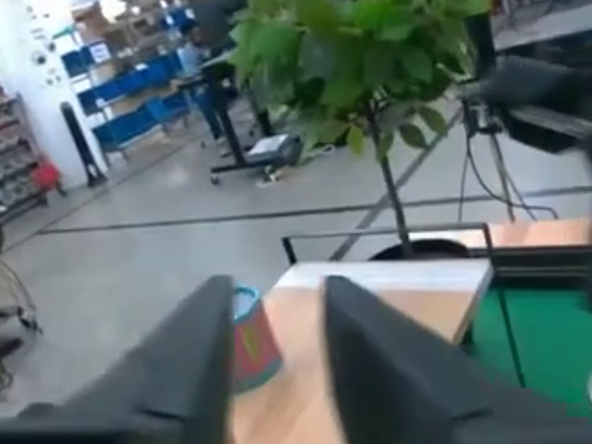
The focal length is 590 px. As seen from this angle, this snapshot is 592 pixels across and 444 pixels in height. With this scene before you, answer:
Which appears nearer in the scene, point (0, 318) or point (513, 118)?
point (513, 118)

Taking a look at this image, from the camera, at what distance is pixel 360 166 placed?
3.860m

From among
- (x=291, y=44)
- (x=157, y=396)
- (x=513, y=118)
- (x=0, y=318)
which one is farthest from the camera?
(x=0, y=318)

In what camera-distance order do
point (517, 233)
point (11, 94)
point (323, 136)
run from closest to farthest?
1. point (323, 136)
2. point (517, 233)
3. point (11, 94)

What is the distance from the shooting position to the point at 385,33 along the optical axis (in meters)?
0.443

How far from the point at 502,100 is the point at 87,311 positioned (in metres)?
3.121

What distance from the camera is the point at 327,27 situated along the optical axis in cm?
44.9

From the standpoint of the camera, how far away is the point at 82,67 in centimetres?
523.7

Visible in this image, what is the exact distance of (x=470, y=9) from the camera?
485 mm

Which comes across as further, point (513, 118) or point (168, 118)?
point (168, 118)

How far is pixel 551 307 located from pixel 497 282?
8.0cm

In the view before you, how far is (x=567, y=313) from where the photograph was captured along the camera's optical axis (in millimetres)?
647

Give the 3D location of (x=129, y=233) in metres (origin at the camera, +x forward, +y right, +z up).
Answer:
(4.135, -1.216, -0.084)

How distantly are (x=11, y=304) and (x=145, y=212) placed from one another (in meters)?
1.416

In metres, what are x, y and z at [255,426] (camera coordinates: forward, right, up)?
(0.389, -0.028, -0.134)

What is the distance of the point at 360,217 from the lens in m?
3.136

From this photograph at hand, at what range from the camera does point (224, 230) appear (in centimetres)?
360.0

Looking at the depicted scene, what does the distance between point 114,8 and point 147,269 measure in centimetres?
299.0

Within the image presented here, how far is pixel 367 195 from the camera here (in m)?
3.396

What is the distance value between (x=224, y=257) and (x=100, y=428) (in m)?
3.239

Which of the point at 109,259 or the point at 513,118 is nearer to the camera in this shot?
the point at 513,118

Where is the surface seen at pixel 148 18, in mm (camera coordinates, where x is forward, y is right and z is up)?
(5231, -1370, 1886)

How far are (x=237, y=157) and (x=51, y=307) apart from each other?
180.8 cm
